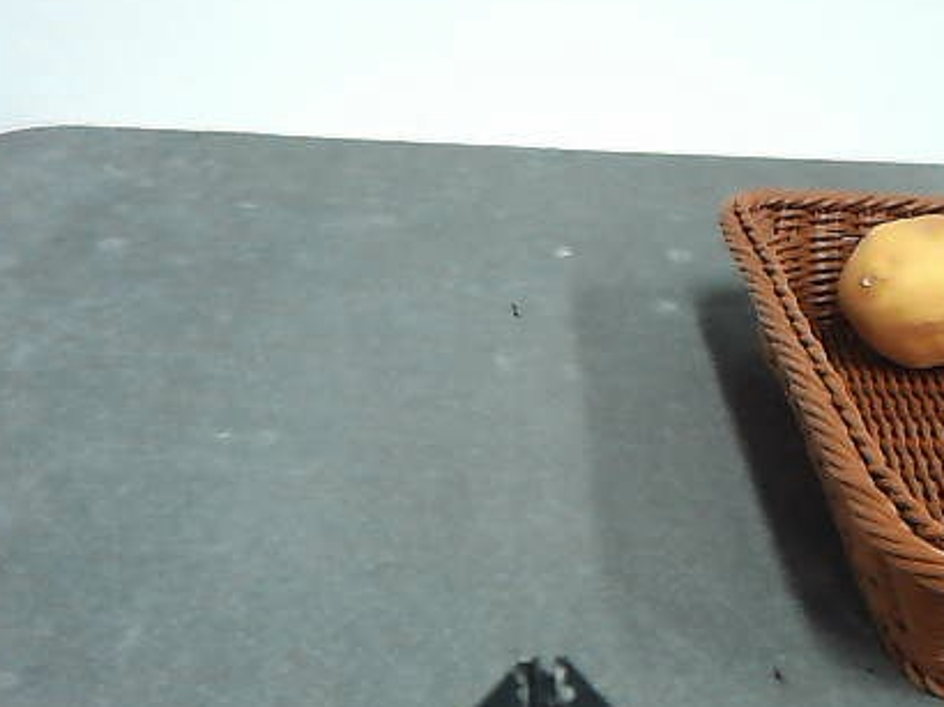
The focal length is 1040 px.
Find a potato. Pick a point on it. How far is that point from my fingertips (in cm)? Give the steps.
Where the fingertips would meet: at (543, 693), depth ≈ 13.3 cm
Potato: at (933, 286), depth ≈ 41.1 cm
Forward = object depth − fingertip depth = 41.1 − 13.3 = 27.8 cm
Right of the fingertips ≈ 15.2 cm
Down from the fingertips ≈ -10.4 cm
Distance = √(forward² + right² + down²) = √(27.8² + 15.2² + (-10.4)²) = 33.3 cm
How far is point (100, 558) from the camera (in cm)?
32.4
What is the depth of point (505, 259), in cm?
55.4
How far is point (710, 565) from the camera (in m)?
0.34
